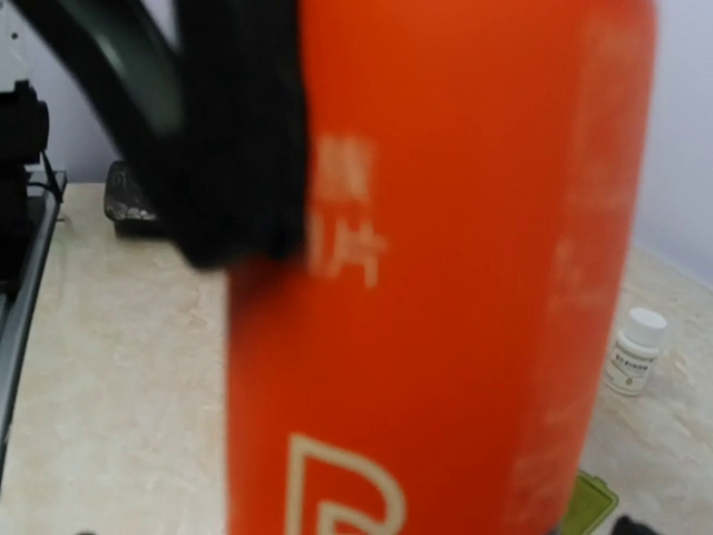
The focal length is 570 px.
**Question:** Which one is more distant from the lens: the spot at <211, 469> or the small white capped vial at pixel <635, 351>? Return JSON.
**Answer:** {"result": "small white capped vial at pixel <635, 351>"}

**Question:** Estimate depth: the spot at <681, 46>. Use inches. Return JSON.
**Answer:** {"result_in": 26.2}

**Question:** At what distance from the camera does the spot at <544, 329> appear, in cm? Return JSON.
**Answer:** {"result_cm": 5.6}

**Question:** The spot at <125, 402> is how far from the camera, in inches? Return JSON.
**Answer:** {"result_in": 12.3}

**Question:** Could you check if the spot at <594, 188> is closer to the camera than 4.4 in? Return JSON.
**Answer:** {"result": true}

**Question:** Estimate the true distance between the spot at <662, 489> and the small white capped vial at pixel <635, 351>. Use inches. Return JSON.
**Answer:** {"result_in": 4.2}

